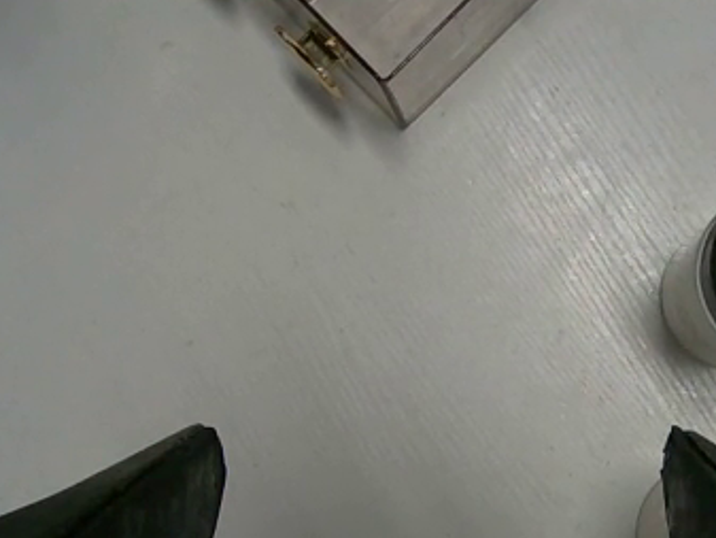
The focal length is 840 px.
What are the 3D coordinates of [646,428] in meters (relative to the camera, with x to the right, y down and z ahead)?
(0.129, 0.071, 0.354)

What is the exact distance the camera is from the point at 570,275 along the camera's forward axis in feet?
1.218

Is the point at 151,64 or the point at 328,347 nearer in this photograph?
the point at 328,347

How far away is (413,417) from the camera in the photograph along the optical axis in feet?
1.235

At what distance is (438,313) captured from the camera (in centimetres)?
38.1

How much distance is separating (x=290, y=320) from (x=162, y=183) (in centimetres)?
9.1

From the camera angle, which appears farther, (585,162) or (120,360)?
(120,360)

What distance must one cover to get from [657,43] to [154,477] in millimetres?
333

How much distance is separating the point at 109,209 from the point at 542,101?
0.696 ft

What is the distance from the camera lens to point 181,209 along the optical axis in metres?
0.415

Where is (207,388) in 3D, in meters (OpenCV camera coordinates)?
(-0.070, 0.056, 0.399)

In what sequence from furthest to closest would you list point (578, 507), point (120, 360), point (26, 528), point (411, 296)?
point (120, 360) → point (411, 296) → point (578, 507) → point (26, 528)

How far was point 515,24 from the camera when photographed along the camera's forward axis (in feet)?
1.295

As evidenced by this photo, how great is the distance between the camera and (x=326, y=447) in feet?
1.257

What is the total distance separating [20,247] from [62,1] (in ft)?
0.403

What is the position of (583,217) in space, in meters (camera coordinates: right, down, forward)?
(0.103, -0.023, 0.374)

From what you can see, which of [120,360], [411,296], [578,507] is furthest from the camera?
[120,360]

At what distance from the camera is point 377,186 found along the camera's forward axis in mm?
396

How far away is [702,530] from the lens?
11.7 centimetres

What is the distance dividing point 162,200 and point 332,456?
0.146 metres

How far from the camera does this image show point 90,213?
424mm

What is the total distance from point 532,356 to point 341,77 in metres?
0.160
